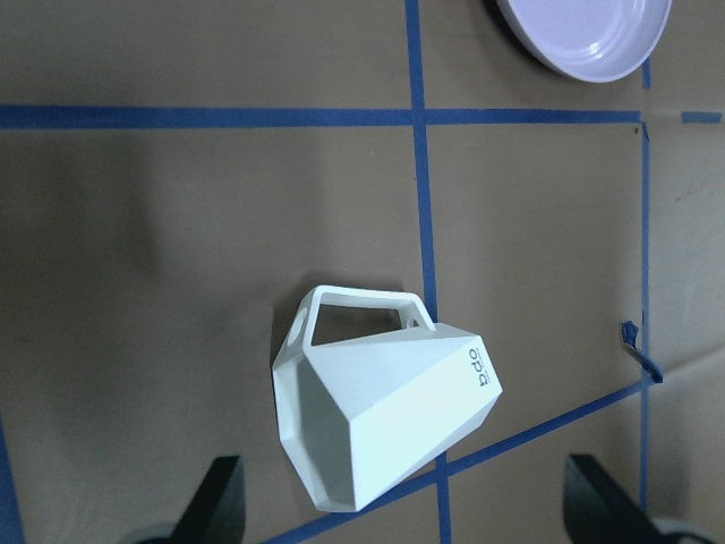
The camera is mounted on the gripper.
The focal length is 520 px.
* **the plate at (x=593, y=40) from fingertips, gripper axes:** 15.7 centimetres right; 20.6 centimetres up; 25.1 centimetres forward
